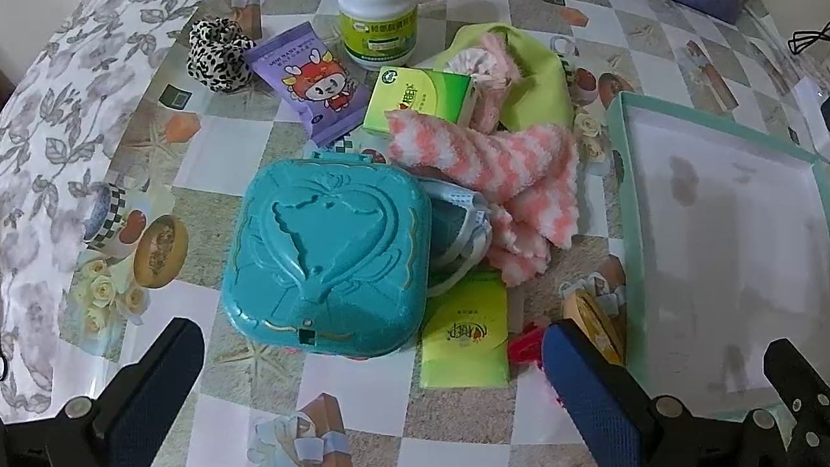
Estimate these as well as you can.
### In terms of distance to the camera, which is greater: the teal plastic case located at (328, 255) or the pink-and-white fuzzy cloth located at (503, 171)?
The pink-and-white fuzzy cloth

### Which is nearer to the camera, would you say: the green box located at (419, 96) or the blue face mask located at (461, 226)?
The blue face mask

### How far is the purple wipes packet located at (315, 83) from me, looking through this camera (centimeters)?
About 28.2 centimeters

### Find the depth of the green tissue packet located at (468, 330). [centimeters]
About 19.9 centimeters

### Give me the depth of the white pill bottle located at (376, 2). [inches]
About 9.8 inches

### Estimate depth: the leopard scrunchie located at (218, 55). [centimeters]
About 26.7 centimeters

